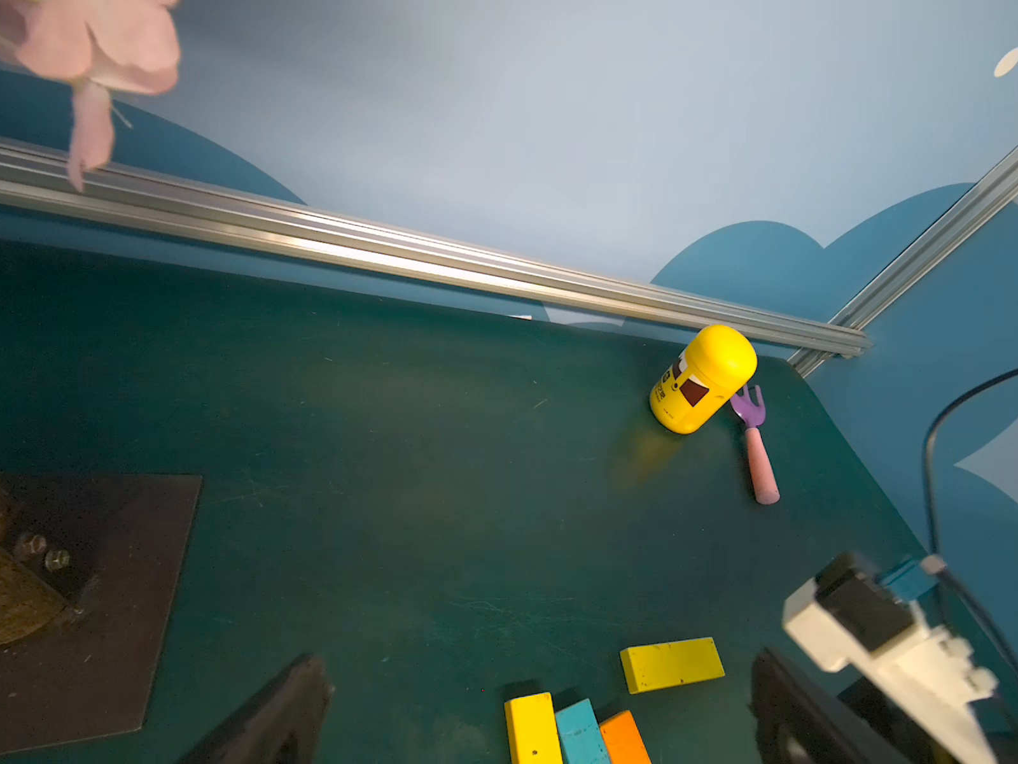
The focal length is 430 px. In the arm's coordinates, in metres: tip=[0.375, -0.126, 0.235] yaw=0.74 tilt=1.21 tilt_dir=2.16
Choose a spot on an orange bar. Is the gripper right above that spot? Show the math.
Orange bar: pixel (620, 730)
Where the gripper would land: (395, 741)
Error right in the image ≈ 0.145 m
Error up in the image ≈ 0.009 m
Image right, in the arm's axes = (cos(yaw), sin(yaw)) = (cos(0.74), sin(0.74)) = (0.738, 0.674)
Image up, in the arm's axes = (-sin(yaw), cos(yaw)) = (-0.674, 0.738)
Move = error right × image right + error up × image up = 0.145 × (0.738, 0.674) + 0.009 × (-0.674, 0.738) = (0.101, 0.104) m
Target = tip + move = (0.375, -0.126) + (0.101, 0.104) = (0.476, -0.022) m
Distance to move = √(0.101² + 0.104²) = 0.145 m
Lined up (within 0.02 m)? 0.145 ≥ 0.02, so no
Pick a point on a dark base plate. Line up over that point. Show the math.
Dark base plate: pixel (56, 688)
Where the gripper would land: (395, 741)
Error right in the image ≈ -0.171 m
Error up in the image ≈ 0.015 m
Image right, in the arm's axes = (cos(yaw), sin(yaw)) = (cos(0.74), sin(0.74)) = (0.738, 0.674)
Image up, in the arm's axes = (-sin(yaw), cos(yaw)) = (-0.674, 0.738)
Move = error right × image right + error up × image up = -0.171 × (0.738, 0.674) + 0.015 × (-0.674, 0.738) = (-0.136, -0.104) m
Target = tip + move = (0.375, -0.126) + (-0.136, -0.104) = (0.239, -0.230) m
Distance to move = √((-0.136)² + (-0.104)²) = 0.171 m
Already lined up (within 0.02 m)? 0.171 ≥ 0.02, so no
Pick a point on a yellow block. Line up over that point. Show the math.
Yellow block: pixel (667, 664)
Where the gripper would land: (395, 741)
Error right in the image ≈ 0.192 m
Error up in the image ≈ 0.049 m
Image right, in the arm's axes = (cos(yaw), sin(yaw)) = (cos(0.74), sin(0.74)) = (0.738, 0.674)
Image up, in the arm's axes = (-sin(yaw), cos(yaw)) = (-0.674, 0.738)
Move = error right × image right + error up × image up = 0.192 × (0.738, 0.674) + 0.049 × (-0.674, 0.738) = (0.109, 0.166) m
Target = tip + move = (0.375, -0.126) + (0.109, 0.166) = (0.484, 0.040) m
Distance to move = √(0.109² + 0.166²) = 0.199 m
Already lined up (within 0.02 m)? 0.199 ≥ 0.02, so no
